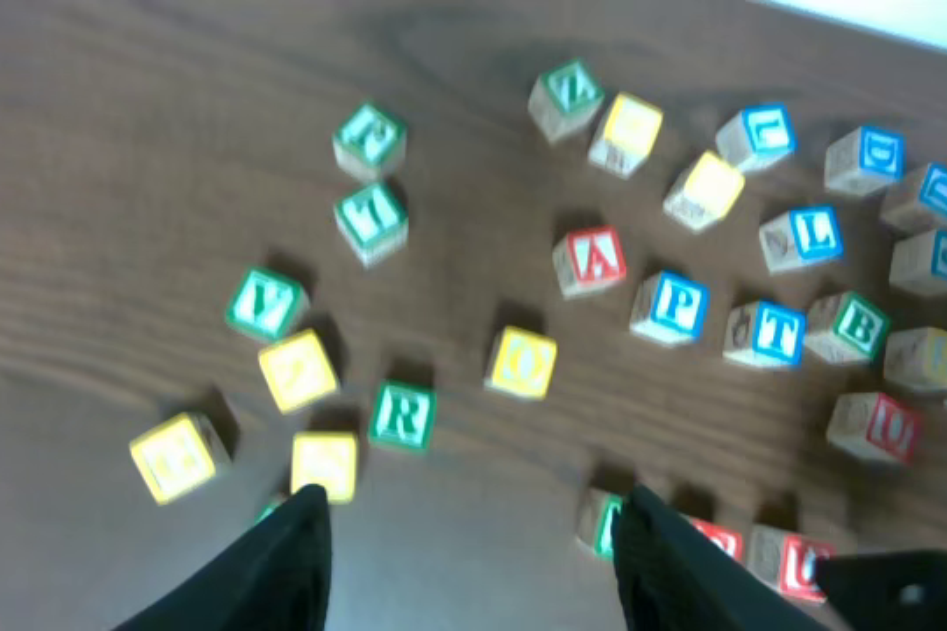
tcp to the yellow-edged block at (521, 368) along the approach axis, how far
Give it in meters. 0.187
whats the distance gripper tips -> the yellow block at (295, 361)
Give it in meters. 0.208
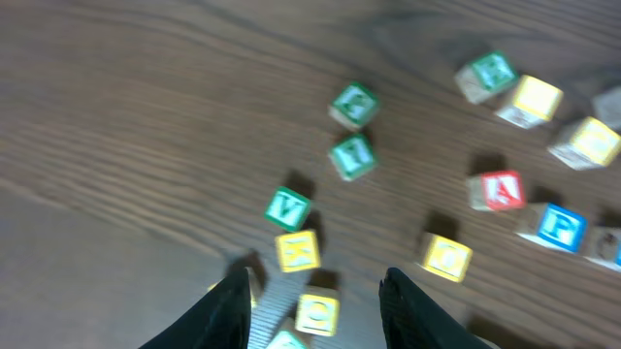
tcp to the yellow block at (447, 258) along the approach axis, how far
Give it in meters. 0.128
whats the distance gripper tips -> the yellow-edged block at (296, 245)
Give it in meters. 0.168
